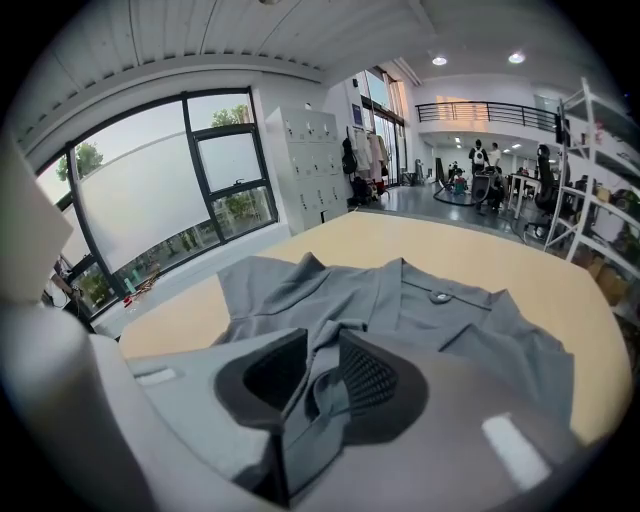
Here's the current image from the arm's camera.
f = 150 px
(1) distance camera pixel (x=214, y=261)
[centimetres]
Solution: 170.5 centimetres
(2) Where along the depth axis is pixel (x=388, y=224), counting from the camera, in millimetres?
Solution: 505 millimetres
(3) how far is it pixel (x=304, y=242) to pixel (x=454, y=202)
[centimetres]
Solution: 357.3 centimetres
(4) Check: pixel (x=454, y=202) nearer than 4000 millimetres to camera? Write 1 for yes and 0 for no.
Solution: 1
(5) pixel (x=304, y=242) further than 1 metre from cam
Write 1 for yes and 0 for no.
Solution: 0
